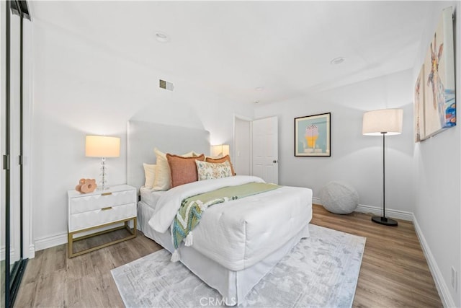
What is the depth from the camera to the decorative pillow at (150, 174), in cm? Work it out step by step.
Edge pixels: (149, 163), (147, 188)
True size across the view: about 35.9 cm
Apparent size = sqrt((149 - 147)^2 + (188 - 163)^2) = 25 px
Focal length: about 180 px
Distance from the camera = focal length * true size / apparent size = 180 * 35.9 / 25 = 258.5 cm
